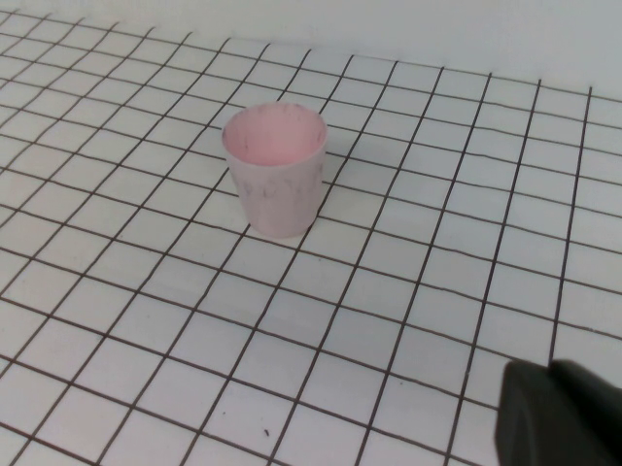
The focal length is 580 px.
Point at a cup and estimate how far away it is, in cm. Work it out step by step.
Pixel: (275, 141)
Edge pixels: (266, 234), (277, 102)
Size in the image = √((277 − 266)² + (234 − 102)²) = 132 px
True size ≈ 10.7 cm
Depth = focal length × true size ÷ size in the image = 580 × 10.7 ÷ 132 = 47.0 cm
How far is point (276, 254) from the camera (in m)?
0.474
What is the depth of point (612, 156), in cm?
53.5
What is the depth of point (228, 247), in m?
0.481
